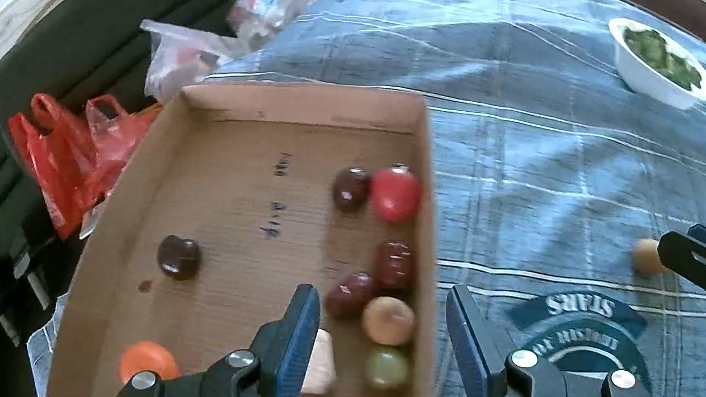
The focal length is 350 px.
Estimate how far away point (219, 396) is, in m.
0.061
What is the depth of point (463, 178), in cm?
24.3
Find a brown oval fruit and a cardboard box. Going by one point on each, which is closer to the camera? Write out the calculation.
Brown oval fruit: pixel (387, 321), depth ~ 16.5 cm
Cardboard box: pixel (235, 167), depth ~ 23.8 cm
Comparison: 16.5 < 23.8
Closer: brown oval fruit
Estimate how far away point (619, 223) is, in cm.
21.5
